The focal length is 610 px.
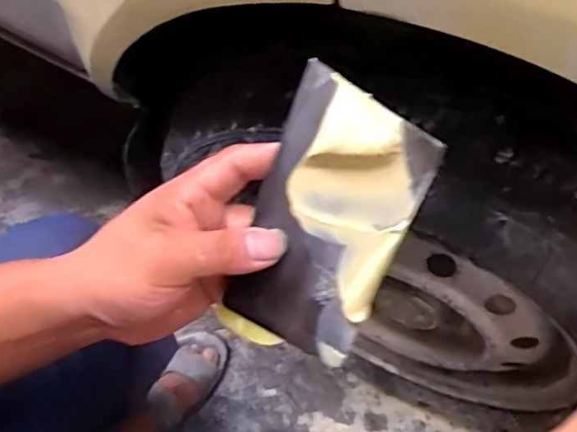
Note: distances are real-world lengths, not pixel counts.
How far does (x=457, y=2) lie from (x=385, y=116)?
0.200 ft

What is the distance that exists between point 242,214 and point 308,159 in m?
0.051

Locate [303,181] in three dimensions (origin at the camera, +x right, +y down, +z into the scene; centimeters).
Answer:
(0.7, -1.7, 30.1)

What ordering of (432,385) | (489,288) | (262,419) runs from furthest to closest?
(262,419)
(432,385)
(489,288)

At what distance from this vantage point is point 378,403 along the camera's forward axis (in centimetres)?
90.0

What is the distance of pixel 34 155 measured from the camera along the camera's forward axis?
3.797ft

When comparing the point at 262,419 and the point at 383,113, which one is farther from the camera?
the point at 262,419

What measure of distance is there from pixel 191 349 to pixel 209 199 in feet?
2.114

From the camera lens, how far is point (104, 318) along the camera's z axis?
30.9 cm

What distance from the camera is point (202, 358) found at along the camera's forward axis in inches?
35.78

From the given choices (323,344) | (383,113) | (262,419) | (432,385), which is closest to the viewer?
(383,113)

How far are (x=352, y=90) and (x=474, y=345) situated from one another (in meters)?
0.450

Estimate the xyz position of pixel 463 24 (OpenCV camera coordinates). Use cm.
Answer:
(8.1, -8.9, 27.9)

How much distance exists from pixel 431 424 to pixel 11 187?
0.826 m

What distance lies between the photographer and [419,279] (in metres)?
0.558

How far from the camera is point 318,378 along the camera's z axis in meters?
0.916

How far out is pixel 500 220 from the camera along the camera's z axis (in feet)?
1.332

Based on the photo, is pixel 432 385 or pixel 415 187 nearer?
pixel 415 187

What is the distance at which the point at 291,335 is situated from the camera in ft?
1.059

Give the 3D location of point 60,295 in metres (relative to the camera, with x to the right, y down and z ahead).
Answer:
(-0.115, 0.040, 0.314)

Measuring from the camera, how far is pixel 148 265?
11.50 inches

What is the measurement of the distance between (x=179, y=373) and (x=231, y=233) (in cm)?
61.4

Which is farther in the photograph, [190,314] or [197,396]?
[197,396]
